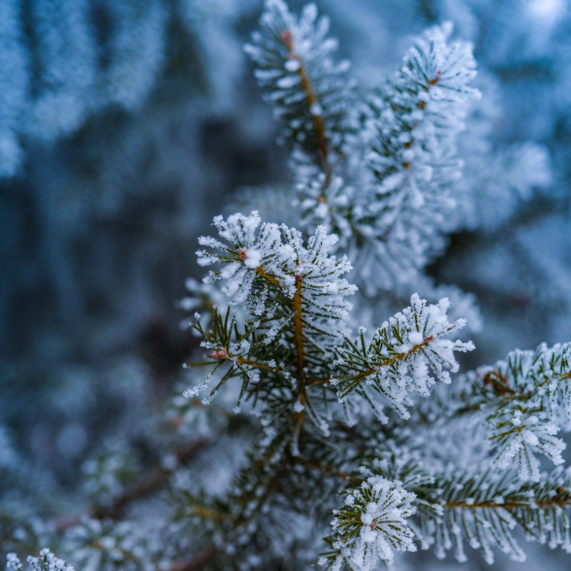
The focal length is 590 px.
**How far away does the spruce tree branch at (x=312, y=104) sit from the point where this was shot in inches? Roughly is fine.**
about 8 inches

